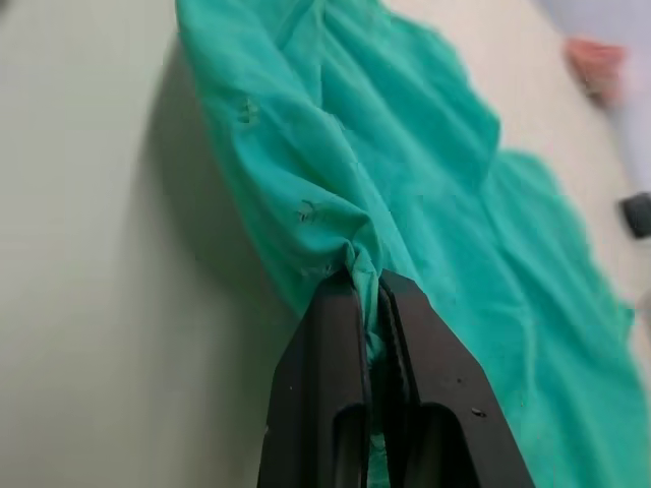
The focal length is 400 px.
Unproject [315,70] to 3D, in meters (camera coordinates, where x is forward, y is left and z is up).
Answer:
(0.157, 0.002, 0.068)

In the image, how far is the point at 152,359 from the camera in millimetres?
114

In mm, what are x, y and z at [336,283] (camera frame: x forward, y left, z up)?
(84, -3, -8)

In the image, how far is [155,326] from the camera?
0.385 feet

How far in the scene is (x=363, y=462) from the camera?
6.1 centimetres

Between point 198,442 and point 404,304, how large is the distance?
77mm

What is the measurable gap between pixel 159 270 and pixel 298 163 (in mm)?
55

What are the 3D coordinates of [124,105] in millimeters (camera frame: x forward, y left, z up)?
(133, 65, 46)

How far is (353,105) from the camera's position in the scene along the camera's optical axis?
18.0 cm

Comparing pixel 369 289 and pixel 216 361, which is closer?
pixel 369 289

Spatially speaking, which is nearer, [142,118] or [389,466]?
[389,466]

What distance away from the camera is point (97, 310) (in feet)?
0.36

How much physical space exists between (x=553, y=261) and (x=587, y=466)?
13.3 cm

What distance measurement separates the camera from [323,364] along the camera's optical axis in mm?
64

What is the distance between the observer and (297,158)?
10.6 centimetres

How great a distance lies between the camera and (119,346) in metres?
0.11

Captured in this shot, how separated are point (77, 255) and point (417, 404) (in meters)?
0.10

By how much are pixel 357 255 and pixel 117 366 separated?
7.3cm

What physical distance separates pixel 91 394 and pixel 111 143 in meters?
0.07

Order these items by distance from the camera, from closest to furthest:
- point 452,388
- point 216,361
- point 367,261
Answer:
point 452,388 < point 367,261 < point 216,361

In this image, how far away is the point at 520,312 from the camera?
206 mm

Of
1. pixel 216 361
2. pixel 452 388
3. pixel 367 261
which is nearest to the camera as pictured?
pixel 452 388
